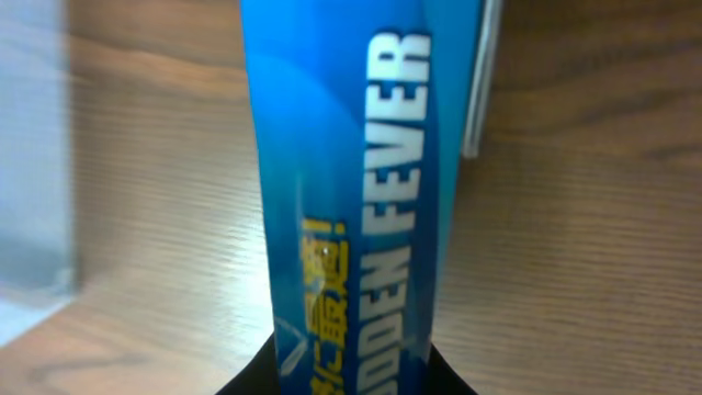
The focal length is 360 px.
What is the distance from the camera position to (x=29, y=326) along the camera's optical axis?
0.259 meters

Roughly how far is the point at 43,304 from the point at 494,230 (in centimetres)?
30.5

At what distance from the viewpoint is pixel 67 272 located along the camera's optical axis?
239 millimetres

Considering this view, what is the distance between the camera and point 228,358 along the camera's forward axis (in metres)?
0.232

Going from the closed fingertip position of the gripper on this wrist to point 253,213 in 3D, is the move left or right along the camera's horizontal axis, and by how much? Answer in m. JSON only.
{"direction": "left", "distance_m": 0.053}

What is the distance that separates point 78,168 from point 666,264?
0.324 m

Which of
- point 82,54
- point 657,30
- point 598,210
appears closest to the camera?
point 657,30

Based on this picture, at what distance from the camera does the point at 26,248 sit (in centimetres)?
24.0

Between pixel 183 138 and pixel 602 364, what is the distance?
0.842 feet

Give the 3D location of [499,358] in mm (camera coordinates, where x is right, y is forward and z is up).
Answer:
(84, 196, -90)

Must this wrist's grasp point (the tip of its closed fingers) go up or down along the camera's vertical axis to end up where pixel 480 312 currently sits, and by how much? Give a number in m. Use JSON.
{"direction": "down", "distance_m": 0.028}

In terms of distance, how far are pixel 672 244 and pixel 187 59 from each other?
0.255m

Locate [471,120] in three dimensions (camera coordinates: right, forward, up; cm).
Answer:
(5.8, 16.7, 3.6)

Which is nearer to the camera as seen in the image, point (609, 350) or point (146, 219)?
point (609, 350)

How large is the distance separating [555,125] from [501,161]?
0.028 meters

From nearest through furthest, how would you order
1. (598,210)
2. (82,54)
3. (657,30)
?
(657,30), (598,210), (82,54)

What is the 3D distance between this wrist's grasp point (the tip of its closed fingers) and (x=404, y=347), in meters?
0.041

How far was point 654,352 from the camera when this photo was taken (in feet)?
0.588

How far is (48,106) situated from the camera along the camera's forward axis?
0.209 metres

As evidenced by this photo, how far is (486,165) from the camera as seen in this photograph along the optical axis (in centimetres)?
17.1

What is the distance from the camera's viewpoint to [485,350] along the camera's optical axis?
196 mm

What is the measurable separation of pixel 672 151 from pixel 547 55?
70 millimetres

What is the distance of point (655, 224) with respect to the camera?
0.537 feet

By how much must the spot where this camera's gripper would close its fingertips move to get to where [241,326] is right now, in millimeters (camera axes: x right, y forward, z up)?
(-66, 129, -47)

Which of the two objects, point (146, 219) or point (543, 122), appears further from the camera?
point (146, 219)

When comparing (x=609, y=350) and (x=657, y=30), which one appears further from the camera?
(x=609, y=350)

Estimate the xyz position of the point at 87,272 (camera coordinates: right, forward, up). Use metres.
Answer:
(-0.175, 0.236, -0.051)
